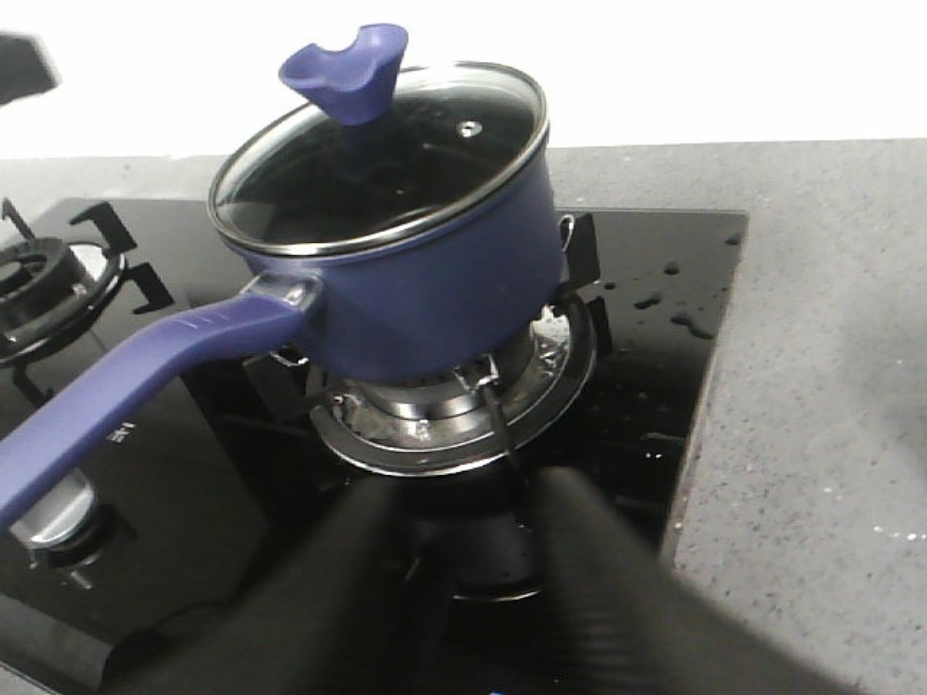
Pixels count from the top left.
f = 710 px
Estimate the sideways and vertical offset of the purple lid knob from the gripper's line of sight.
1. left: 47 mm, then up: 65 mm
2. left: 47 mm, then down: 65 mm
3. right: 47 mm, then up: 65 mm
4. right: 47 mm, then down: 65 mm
1.
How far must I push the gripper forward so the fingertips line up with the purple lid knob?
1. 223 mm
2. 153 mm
1.
